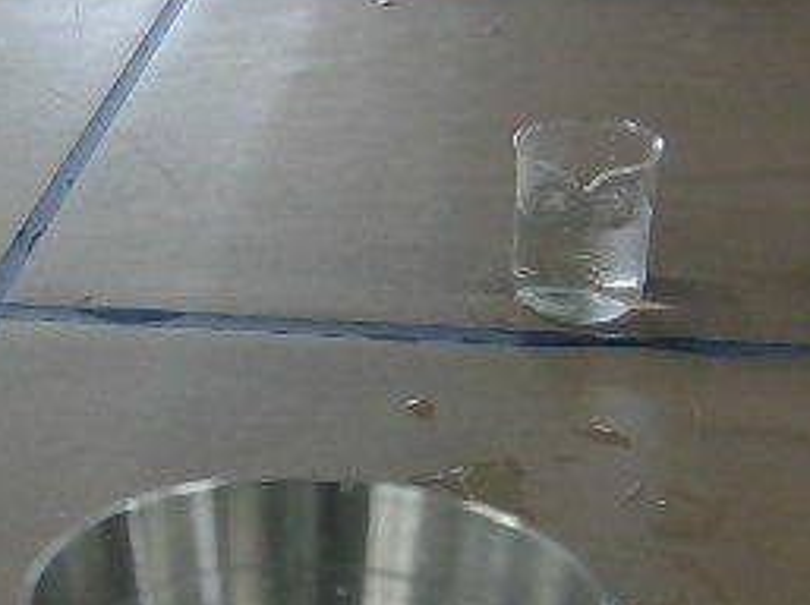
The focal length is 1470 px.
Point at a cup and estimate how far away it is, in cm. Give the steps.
Position in the image: (597, 266)
Edge pixels: (515, 219), (651, 223)
Size in the image = √((651 − 515)² + (223 − 219)²) = 136 px
Physical size ≈ 4.5 cm
Depth = focal length × physical size / size in the image = 1470 × 4.5 / 136 = 48.6 cm
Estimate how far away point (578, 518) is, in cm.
42.1
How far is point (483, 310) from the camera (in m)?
0.525
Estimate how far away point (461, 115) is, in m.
0.678
